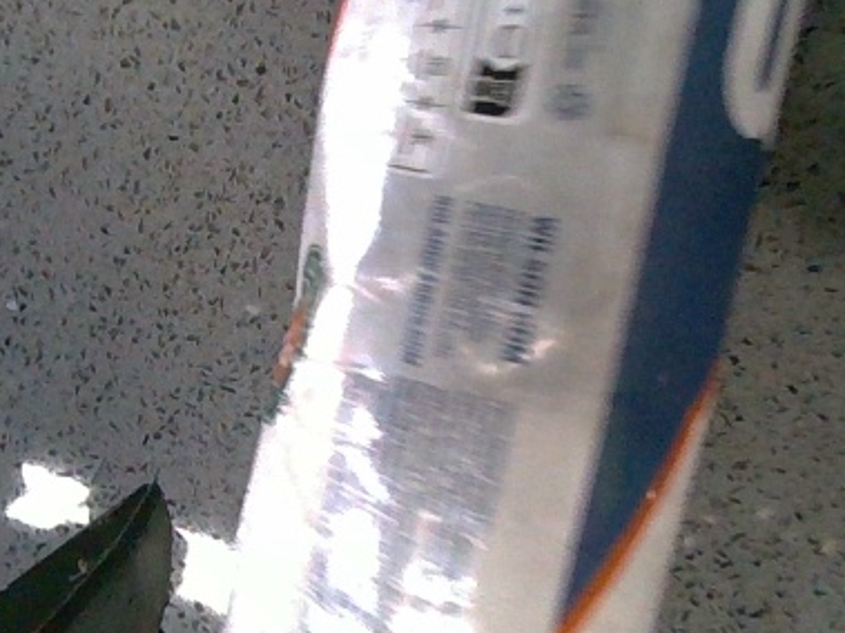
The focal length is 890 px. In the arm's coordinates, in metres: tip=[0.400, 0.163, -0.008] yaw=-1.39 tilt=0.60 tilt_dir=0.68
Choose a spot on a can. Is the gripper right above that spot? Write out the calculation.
Can: at (518, 286)
Where the gripper would land: (531, 507)
Offset right in the picture ≈ -0.001 m
Offset up in the picture ≈ 0.027 m
Picture right, in the arm's axes = (cos(yaw), sin(yaw)) = (cos(-1.39), sin(-1.39)) = (0.180, -0.984)
Picture up, in the arm's axes = (-sin(yaw), cos(yaw)) = (0.984, 0.180)
Move = offset right × picture right + offset up × picture up = -0.001 × (0.180, -0.984) + 0.027 × (0.984, 0.180) = (0.026, 0.006) m
Goal = tip + move = (0.400, 0.163) + (0.026, 0.006) = (0.426, 0.169) m
Distance to move = √(0.026² + 0.006²) = 0.027 m
Lined up (within 0.02 m)? 0.027 ≥ 0.02, so no
